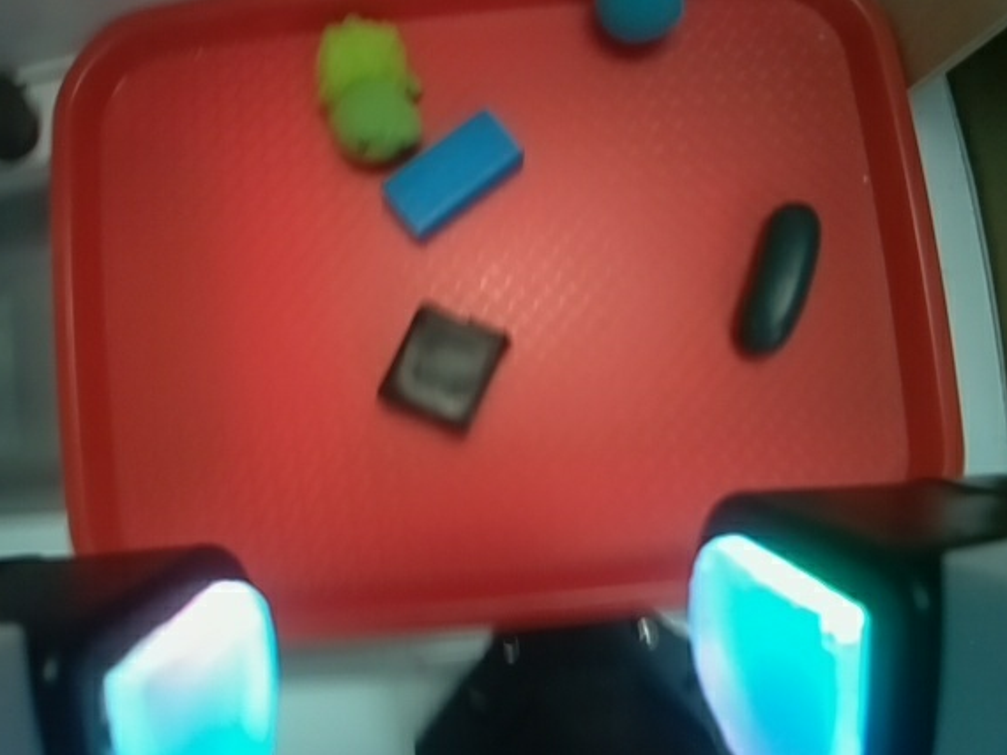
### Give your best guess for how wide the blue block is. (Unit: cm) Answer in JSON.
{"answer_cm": 2.9}

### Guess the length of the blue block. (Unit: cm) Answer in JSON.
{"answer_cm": 6.1}

